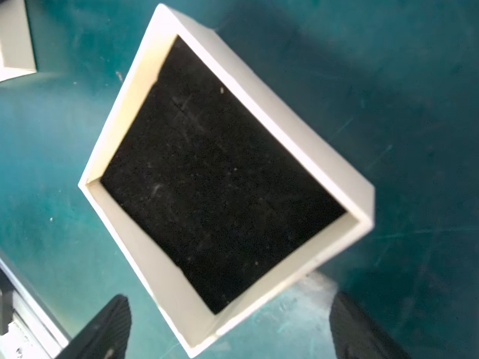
What is the Euclidean distance from the gripper fingertips to the white box at (213, 53)? [mm]
Answer:
88 mm away.
